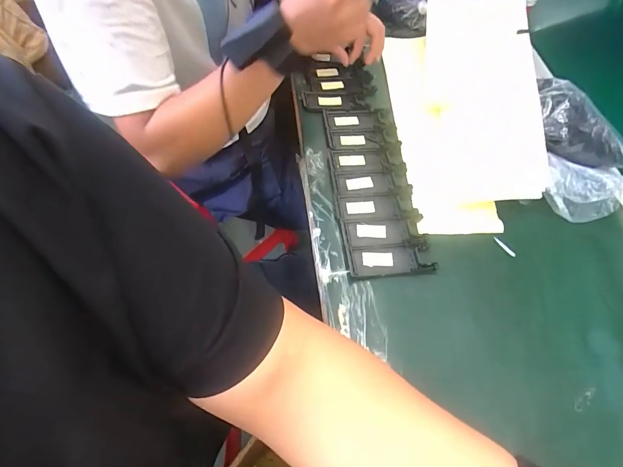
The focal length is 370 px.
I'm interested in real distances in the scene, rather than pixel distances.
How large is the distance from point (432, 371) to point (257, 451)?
0.68m

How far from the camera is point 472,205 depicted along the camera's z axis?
0.46 meters

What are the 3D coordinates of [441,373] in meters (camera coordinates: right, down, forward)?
(0.140, 0.151, 0.393)

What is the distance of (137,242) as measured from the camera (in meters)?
0.22

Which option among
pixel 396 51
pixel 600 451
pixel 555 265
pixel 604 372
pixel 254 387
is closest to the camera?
pixel 254 387

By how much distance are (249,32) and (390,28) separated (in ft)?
1.60

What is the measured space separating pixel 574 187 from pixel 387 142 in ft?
0.79

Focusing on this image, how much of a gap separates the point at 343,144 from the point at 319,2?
0.696 ft

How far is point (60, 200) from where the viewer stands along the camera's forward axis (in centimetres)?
18.2

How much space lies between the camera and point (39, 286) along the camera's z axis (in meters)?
0.18

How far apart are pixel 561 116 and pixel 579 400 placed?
13.67 inches

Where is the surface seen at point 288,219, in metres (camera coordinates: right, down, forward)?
(-0.046, -0.029, 0.726)

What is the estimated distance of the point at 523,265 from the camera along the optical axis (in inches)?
17.27

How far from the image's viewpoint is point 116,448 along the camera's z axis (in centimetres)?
22.5

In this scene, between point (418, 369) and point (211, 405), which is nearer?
point (211, 405)

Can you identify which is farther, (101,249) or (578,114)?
(578,114)

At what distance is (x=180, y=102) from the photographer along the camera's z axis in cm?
41.8

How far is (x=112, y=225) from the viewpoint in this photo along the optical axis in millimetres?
204

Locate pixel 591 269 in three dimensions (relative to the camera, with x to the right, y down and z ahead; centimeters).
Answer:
(33.0, 4.3, 43.0)

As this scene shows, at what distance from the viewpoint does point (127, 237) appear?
0.21 m

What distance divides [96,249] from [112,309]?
0.04 metres

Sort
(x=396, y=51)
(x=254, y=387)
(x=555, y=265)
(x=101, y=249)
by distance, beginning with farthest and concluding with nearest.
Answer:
(x=396, y=51)
(x=555, y=265)
(x=254, y=387)
(x=101, y=249)

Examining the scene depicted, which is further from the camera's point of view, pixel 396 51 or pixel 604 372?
pixel 396 51
